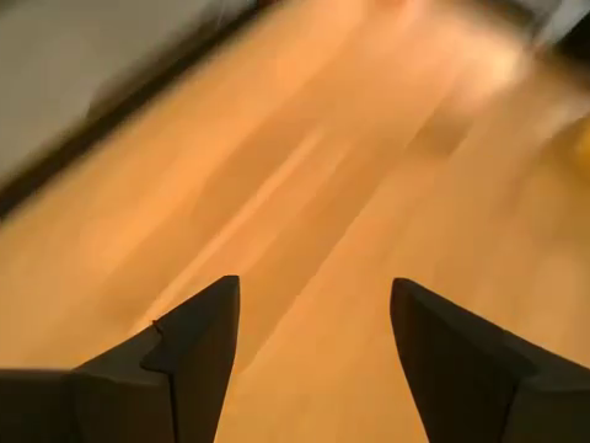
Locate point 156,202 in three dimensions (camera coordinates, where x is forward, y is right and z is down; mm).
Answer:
(382, -135, -18)

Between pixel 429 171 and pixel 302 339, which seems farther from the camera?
pixel 429 171

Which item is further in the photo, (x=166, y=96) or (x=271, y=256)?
(x=166, y=96)

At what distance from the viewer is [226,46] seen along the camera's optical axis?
0.49 metres

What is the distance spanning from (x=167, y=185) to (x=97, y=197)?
0.07 meters

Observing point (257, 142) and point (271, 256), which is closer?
point (271, 256)

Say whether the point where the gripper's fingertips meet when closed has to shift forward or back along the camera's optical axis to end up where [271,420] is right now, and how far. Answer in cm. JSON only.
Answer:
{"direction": "forward", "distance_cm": 20.5}

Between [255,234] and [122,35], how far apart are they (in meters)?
0.33

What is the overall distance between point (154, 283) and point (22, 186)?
0.492ft

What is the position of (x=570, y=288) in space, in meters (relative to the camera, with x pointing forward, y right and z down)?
(0.443, 0.303, 0.074)

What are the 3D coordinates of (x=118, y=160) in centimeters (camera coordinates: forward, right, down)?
(39.2, -17.8, -6.1)

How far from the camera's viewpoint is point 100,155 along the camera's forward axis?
388mm

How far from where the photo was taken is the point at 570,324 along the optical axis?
423 millimetres

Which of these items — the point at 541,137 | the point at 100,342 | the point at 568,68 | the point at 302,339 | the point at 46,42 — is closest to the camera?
the point at 100,342

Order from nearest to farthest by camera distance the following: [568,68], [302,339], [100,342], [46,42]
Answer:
[100,342]
[302,339]
[46,42]
[568,68]

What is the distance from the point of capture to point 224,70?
475 millimetres

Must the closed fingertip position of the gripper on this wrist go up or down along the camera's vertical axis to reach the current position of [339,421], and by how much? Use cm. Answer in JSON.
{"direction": "down", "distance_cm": 14.6}

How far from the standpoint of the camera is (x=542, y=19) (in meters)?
0.60

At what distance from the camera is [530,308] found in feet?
1.38

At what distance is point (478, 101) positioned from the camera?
1.769 feet

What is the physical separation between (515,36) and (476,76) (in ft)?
0.44

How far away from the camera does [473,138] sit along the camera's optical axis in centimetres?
50.8

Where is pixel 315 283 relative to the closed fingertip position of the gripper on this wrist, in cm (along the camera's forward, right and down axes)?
(27.3, 1.3, 3.9)

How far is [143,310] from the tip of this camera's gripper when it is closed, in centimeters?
26.5

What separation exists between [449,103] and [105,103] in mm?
423

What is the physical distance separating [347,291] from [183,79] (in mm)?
303

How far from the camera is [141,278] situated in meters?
0.34
